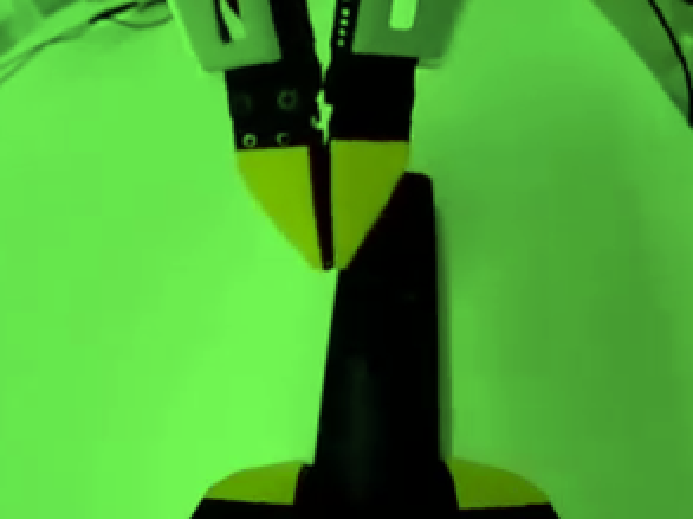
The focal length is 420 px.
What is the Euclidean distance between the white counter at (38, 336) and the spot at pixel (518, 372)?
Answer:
That's roughly 22.7 cm.
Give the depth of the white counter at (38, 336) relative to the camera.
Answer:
17.8 cm.
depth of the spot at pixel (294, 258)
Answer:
Somewhere near 18.8 cm.
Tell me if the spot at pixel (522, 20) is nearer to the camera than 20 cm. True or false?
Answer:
false
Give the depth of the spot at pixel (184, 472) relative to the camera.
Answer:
Approximately 13.5 cm.
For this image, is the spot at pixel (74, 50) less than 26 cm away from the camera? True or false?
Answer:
false
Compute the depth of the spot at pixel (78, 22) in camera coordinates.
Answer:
61.3 cm or so.
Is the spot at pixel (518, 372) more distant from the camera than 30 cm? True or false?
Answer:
false
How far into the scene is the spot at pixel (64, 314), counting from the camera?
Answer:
Maybe 18.4 cm.
